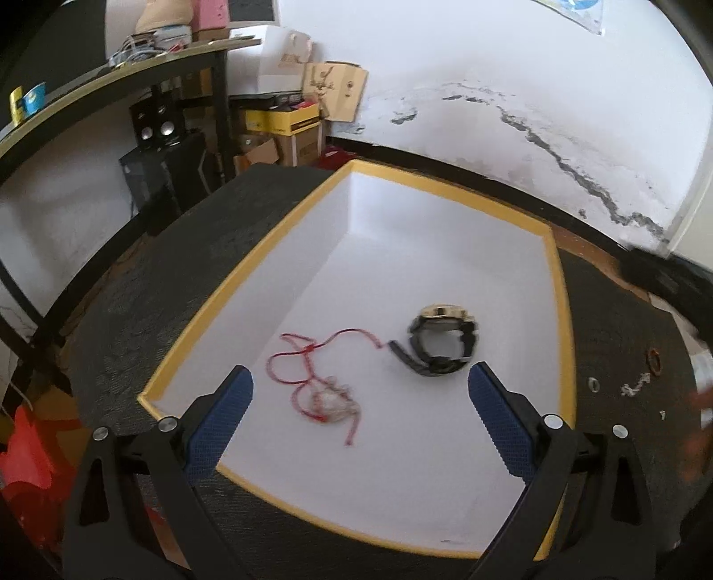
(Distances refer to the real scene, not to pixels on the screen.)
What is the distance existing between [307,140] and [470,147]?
88.2cm

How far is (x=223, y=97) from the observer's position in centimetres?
61.0

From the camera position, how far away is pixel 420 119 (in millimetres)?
1271

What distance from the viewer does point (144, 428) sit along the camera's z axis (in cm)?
17.3

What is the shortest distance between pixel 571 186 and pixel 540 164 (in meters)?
0.24

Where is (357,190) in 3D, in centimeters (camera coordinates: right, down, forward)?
(-0.1, -12.0, 31.6)

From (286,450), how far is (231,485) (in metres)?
0.06

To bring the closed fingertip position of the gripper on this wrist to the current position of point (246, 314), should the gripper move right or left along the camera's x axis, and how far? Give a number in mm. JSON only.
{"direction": "left", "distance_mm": 85}

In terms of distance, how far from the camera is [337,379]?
0.767ft

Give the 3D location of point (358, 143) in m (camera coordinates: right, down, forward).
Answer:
(0.002, -0.887, 1.497)

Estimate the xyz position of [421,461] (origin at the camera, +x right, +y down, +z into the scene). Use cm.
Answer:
(5.3, 14.3, 19.1)

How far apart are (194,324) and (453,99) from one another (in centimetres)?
153.4

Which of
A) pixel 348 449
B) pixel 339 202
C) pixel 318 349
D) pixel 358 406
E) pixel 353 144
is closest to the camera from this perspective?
pixel 348 449

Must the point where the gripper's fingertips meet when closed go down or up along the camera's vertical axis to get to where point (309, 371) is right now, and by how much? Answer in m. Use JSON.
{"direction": "down", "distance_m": 0.038}

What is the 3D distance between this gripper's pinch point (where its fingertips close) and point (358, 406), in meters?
0.11

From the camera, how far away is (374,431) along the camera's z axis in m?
0.21

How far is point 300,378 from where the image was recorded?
231 mm

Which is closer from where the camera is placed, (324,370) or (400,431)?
(400,431)

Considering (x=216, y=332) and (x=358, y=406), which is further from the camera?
(x=358, y=406)

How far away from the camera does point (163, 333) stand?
24.2 cm

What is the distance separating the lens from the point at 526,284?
271 mm

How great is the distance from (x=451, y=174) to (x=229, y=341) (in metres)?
1.57

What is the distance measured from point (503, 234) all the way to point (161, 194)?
1062mm

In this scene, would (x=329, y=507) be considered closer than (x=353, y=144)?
Yes

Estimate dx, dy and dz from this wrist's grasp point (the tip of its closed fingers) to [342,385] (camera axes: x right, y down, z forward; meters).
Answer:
(-0.014, 0.049, 0.100)

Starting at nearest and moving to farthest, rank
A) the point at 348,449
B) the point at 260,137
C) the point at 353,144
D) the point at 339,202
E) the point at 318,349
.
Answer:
the point at 348,449 < the point at 318,349 < the point at 339,202 < the point at 260,137 < the point at 353,144

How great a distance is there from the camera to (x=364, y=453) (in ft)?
0.64
